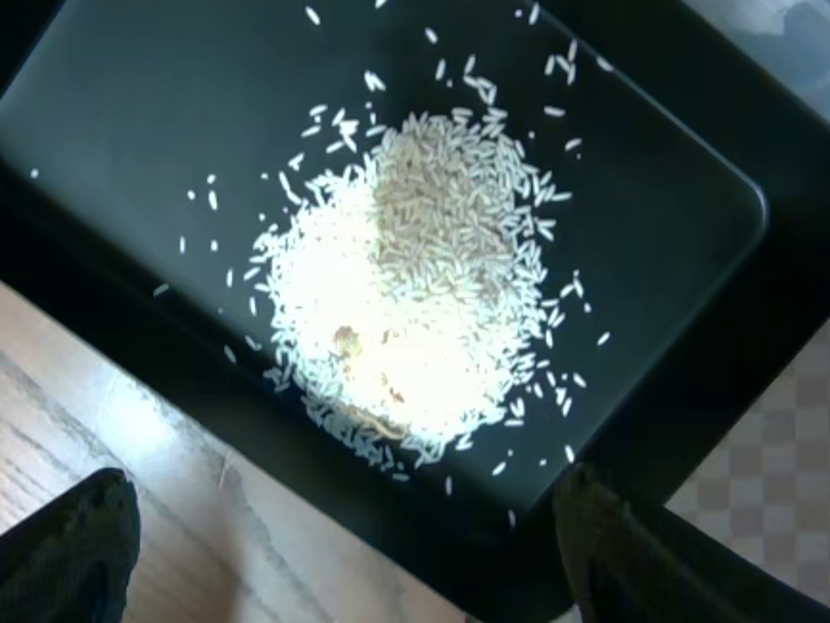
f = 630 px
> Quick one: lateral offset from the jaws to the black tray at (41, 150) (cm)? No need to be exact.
11 cm to the left, approximately.
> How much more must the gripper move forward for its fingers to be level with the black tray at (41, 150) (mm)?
149 mm or so.
